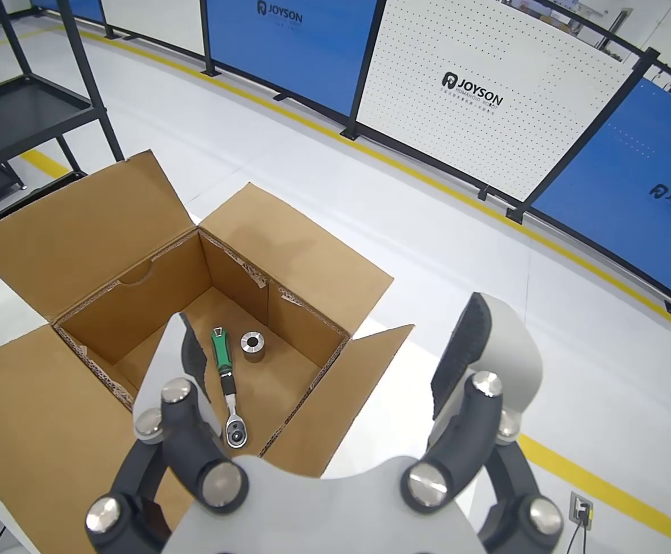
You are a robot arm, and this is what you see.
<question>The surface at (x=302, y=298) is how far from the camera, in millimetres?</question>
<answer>It's roughly 393 mm from the lens.</answer>
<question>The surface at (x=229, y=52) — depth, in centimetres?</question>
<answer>Around 231.0 cm.</answer>
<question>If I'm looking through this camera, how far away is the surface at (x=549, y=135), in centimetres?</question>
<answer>Estimated at 179.2 cm.</answer>
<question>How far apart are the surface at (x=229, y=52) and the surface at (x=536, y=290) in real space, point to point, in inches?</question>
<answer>Estimated: 118.9 in.</answer>
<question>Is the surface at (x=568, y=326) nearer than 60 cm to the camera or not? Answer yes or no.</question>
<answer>no</answer>
